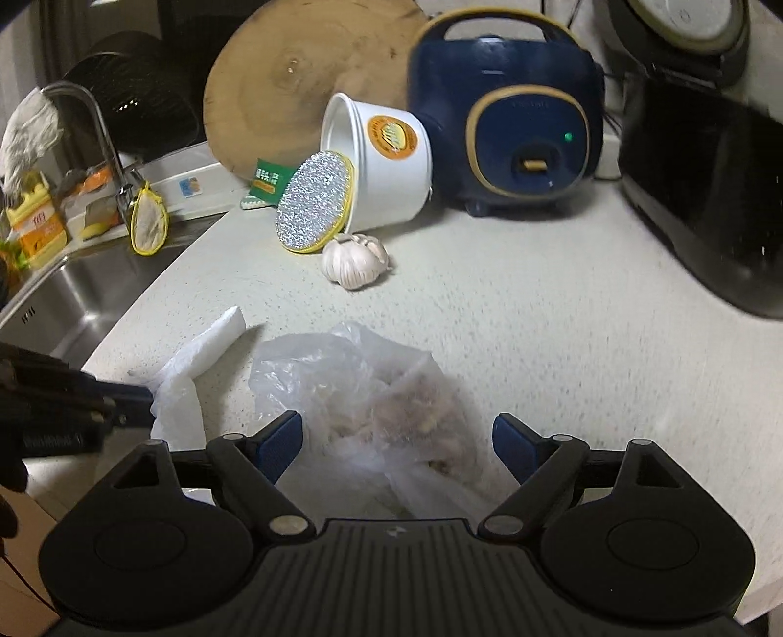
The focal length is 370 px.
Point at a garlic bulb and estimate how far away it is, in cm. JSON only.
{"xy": [355, 262], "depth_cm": 27.1}
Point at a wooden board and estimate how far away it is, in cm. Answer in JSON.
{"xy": [304, 74], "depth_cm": 41.5}
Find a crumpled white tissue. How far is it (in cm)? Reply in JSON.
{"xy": [206, 353], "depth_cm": 22.4}
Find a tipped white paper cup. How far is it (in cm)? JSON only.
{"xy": [387, 172], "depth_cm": 28.0}
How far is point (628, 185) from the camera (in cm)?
33.9
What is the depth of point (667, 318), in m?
0.219
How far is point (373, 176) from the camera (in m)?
0.276
